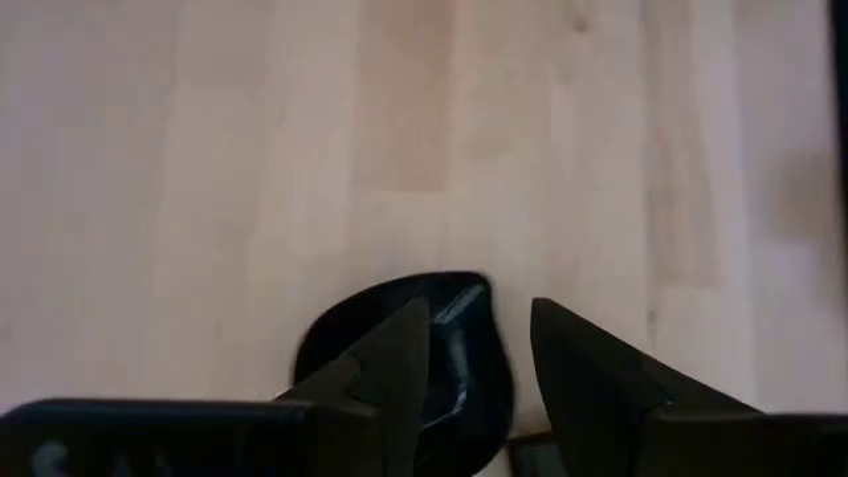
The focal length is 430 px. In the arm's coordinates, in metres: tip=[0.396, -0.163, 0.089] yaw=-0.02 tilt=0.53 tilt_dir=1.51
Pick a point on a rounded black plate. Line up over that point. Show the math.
Rounded black plate: at (451, 365)
Going straight down, the gripper lands at: (451, 319)
Gap right in the picture ≈ -0.001 m
Gap up in the picture ≈ -0.018 m
Picture right, in the arm's axes = (cos(yaw), sin(yaw)) = (cos(-0.02), sin(-0.02)) = (1.000, -0.020)
Picture up, in the arm's axes = (-sin(yaw), cos(yaw)) = (0.020, 1.000)
Move = gap right × picture right + gap up × picture up = -0.001 × (1.000, -0.020) + (-0.018) × (0.020, 1.000) = (-0.001, -0.018) m
Target = tip + move = (0.396, -0.163) + (-0.001, -0.018) = (0.395, -0.181) m
Distance to move = √((-0.001)² + (-0.018)²) = 0.018 m
Lined up before moving (within 0.02 m)? 0.018 < 0.02, so yes
